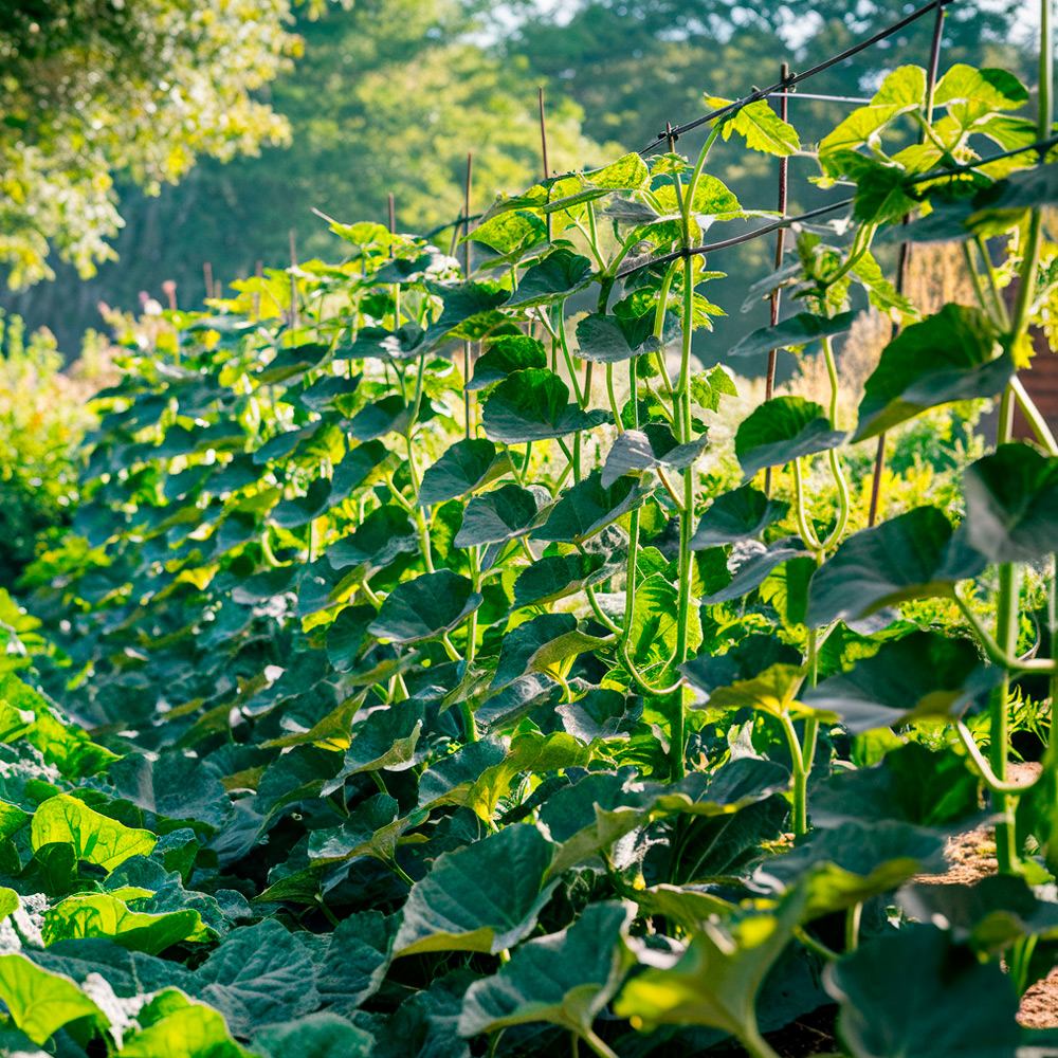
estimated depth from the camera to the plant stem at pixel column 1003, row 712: 1.9m
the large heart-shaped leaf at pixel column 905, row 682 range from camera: 1.9m
